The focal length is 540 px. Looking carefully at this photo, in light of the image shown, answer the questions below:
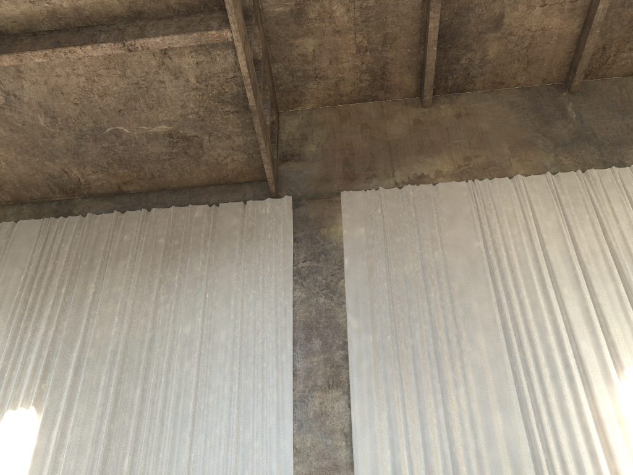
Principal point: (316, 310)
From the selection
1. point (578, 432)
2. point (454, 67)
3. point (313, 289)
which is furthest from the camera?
point (454, 67)

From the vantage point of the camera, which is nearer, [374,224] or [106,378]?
[106,378]

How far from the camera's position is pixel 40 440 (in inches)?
339

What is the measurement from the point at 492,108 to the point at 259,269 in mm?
6434

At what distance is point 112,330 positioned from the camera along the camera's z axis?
9.65 metres

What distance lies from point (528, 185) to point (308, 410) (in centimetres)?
608

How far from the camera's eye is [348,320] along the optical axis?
926 cm

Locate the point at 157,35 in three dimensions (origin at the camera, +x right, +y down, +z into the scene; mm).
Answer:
(-2398, -4163, 8214)

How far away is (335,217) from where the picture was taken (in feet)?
35.2

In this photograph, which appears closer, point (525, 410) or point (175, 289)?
point (525, 410)

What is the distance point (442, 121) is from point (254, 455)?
323 inches

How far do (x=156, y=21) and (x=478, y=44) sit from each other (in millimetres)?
6624

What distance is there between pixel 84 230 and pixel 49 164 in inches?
59.1

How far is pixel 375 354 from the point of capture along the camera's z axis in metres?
8.87

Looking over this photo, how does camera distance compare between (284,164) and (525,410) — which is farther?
(284,164)

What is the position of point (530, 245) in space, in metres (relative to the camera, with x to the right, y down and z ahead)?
(3.82, -1.18, 9.73)

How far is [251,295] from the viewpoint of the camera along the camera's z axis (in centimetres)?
970

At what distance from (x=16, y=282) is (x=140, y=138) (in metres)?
3.66

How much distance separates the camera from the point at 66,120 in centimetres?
1005

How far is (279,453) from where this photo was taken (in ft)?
26.8

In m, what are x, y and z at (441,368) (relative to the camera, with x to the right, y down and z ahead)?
(1.98, 0.90, 8.57)

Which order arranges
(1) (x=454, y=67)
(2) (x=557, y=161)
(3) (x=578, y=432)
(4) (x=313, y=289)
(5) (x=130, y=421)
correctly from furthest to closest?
(1) (x=454, y=67) > (2) (x=557, y=161) > (4) (x=313, y=289) > (5) (x=130, y=421) > (3) (x=578, y=432)

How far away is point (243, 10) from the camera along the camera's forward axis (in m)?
9.77
